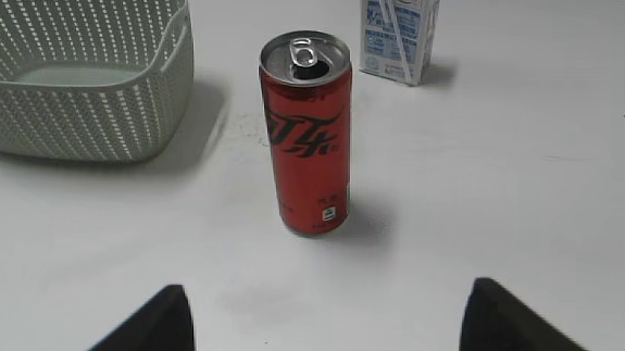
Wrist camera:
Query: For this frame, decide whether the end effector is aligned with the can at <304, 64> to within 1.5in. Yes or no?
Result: Yes.
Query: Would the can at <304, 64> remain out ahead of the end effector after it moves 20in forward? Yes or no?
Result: No.
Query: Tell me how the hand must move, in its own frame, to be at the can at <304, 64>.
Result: 0.4in to the left, 0.9in up, 9.1in forward.
